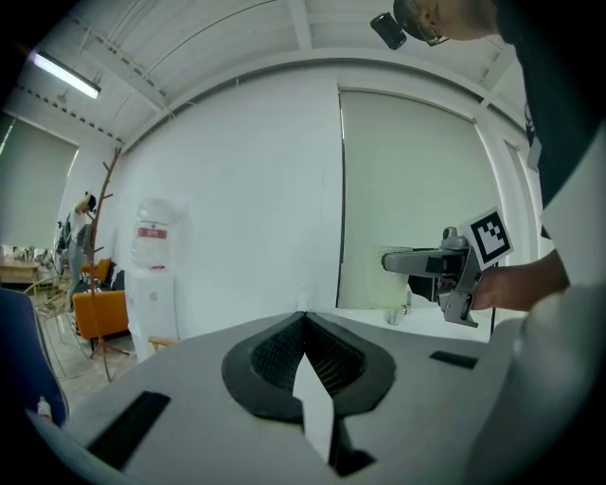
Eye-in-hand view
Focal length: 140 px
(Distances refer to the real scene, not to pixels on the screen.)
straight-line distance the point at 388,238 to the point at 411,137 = 33.0 in.
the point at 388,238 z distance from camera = 29.8 in.
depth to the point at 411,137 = 31.2 in.
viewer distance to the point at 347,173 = 33.0 in.
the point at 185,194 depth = 33.4 in.
